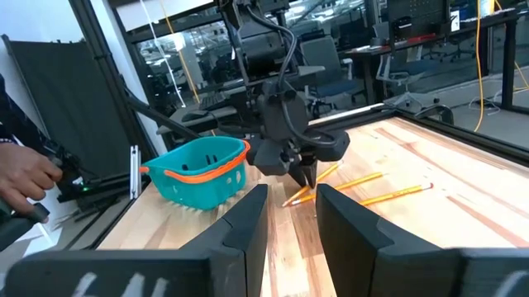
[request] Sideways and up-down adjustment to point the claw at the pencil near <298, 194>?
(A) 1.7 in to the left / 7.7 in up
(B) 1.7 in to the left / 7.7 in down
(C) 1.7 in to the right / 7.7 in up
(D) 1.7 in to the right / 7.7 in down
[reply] D
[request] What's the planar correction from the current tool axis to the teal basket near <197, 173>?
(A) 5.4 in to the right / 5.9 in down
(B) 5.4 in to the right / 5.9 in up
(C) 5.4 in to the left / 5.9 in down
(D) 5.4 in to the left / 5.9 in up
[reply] C
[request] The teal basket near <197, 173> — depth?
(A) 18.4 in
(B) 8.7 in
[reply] A
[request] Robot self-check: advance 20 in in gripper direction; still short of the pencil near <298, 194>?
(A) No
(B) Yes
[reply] A
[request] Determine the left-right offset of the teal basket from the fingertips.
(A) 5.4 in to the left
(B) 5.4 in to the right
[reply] A
